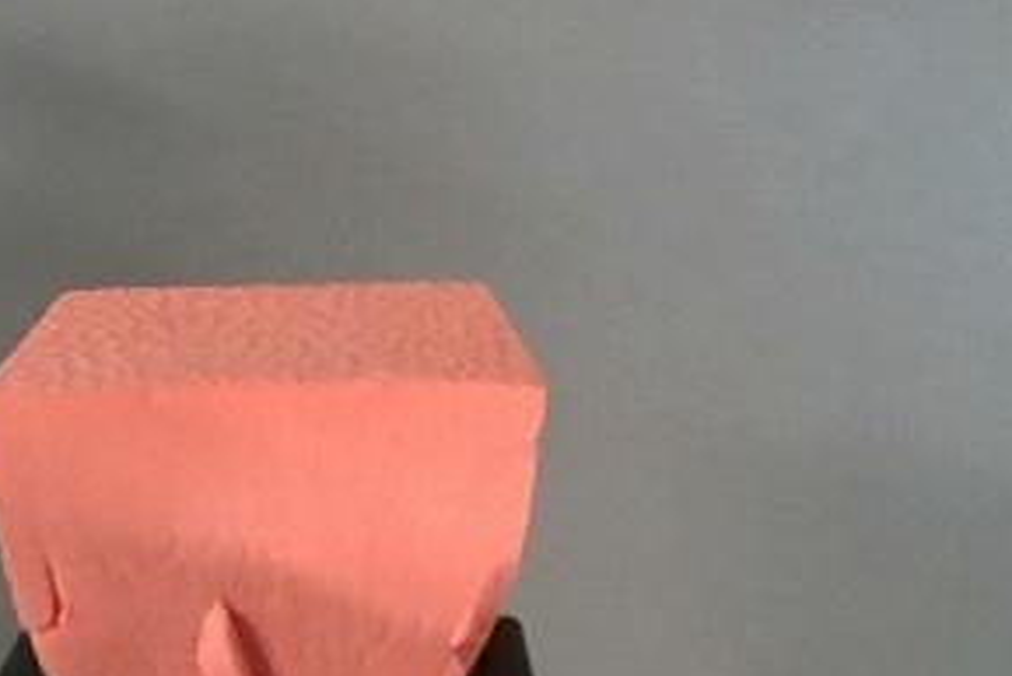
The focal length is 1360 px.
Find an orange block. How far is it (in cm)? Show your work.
Location: (257, 488)
Edge pixels: (29, 632), (495, 616)
Apparent size = √((495 - 29)² + (632 - 616)²) = 466 px
True size ≈ 4.8 cm
Depth = focal length · true size / apparent size = 1360 · 4.8 / 466 = 14.0 cm
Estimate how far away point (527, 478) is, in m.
0.13
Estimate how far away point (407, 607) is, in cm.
13.7
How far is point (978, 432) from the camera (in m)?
0.37
